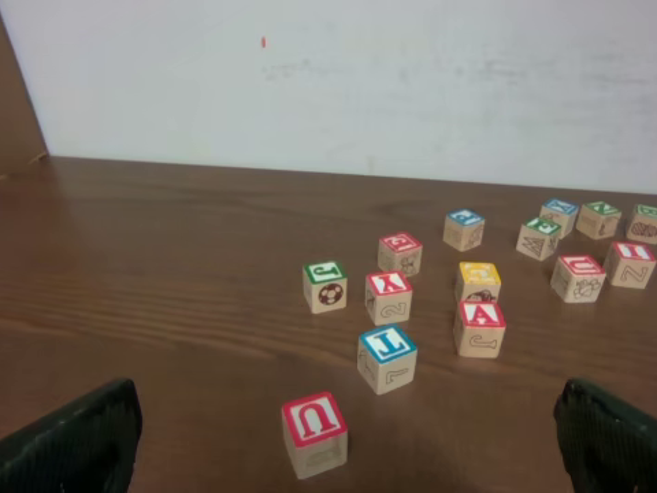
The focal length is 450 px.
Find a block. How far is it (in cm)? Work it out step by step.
Pixel: (312, 423)
Endpoints: (286, 443), (345, 424)
Size in the image = sqrt((345 - 286)^2 + (443 - 424)^2) = 62 px
Actual size: about 3.3 cm
Depth = focal length * actual size / size in the image = 450 * 3.3 / 62 = 24.0 cm
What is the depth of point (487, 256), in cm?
44.7
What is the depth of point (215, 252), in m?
0.447
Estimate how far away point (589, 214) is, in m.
0.478
